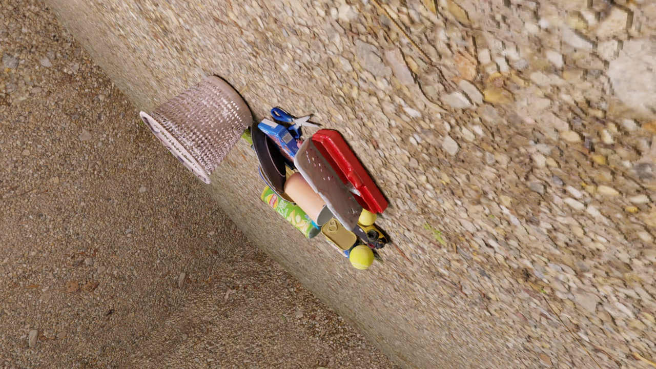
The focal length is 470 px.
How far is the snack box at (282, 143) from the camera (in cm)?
105.9
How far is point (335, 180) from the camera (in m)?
0.849
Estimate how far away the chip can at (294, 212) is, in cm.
146.7
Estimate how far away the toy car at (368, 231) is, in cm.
110.3
